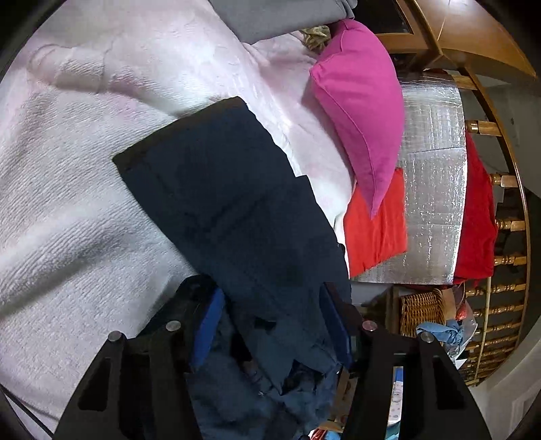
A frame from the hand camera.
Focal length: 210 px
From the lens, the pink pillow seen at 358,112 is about 24.7 centimetres away.
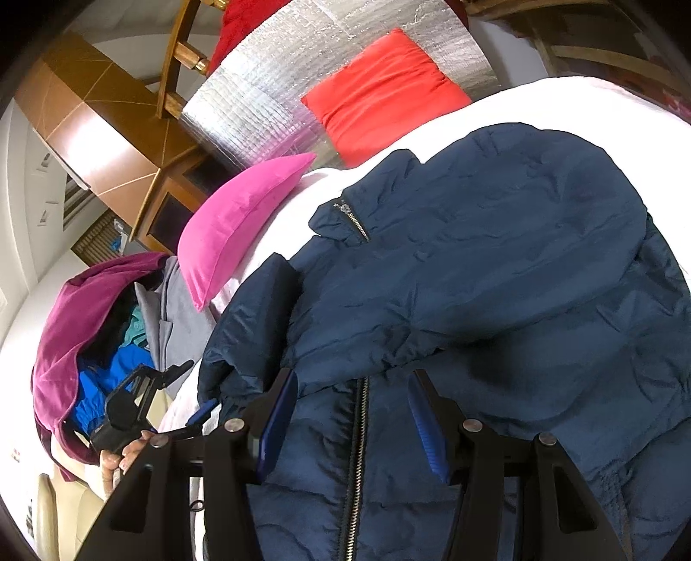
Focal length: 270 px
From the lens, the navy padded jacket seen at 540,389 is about 10.0 centimetres away.
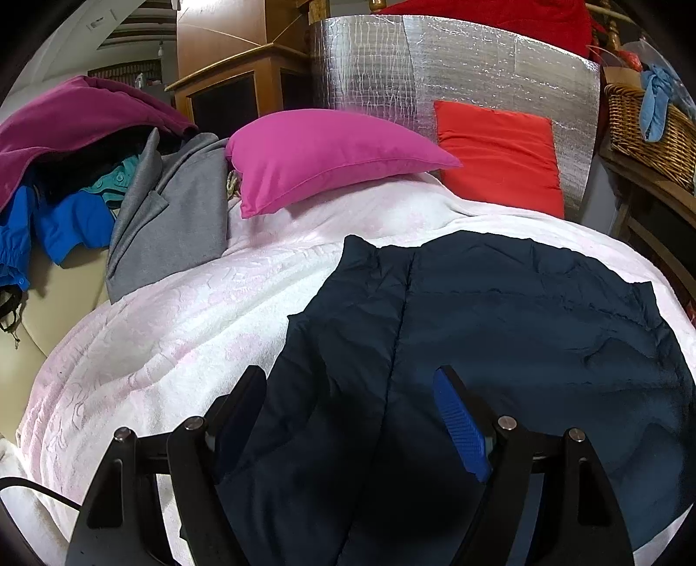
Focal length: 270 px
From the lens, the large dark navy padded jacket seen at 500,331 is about 16.8 centimetres away.
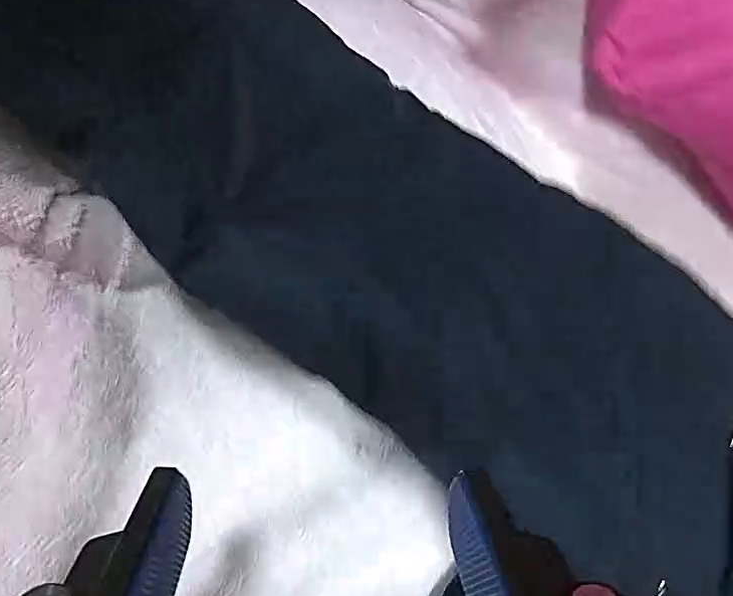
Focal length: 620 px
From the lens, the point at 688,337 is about 23.8 centimetres away.
